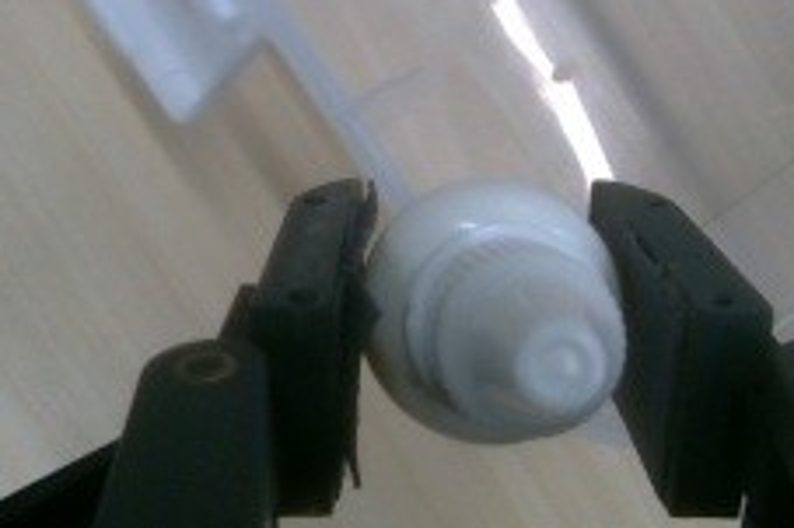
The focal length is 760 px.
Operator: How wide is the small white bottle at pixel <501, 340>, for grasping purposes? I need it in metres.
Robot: Around 0.025 metres.
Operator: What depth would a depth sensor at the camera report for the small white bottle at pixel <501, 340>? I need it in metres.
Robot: Around 0.075 metres.
